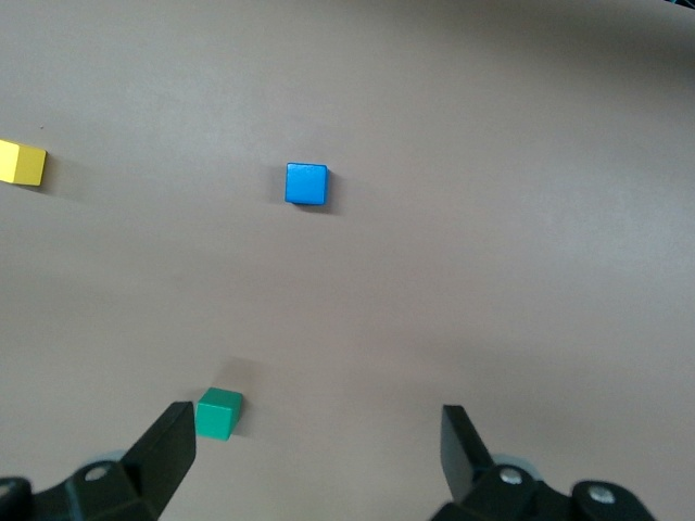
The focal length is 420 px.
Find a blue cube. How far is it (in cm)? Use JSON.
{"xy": [306, 182], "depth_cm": 52.6}
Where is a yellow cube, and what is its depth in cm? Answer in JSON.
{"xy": [21, 163], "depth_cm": 53.7}
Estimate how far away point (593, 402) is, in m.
0.610
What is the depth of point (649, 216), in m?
0.575
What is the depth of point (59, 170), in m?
0.575
